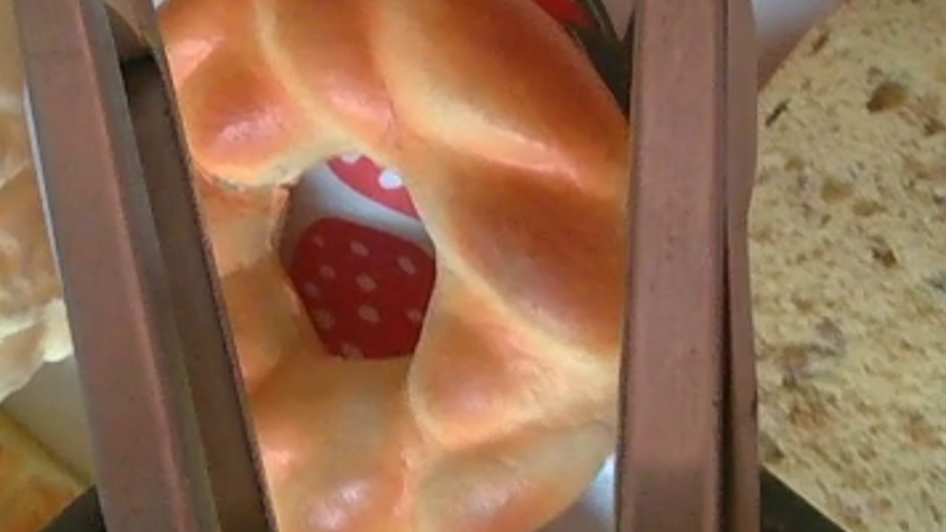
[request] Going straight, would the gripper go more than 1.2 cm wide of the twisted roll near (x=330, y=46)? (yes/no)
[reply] yes
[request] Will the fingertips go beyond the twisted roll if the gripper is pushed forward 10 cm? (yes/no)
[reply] yes
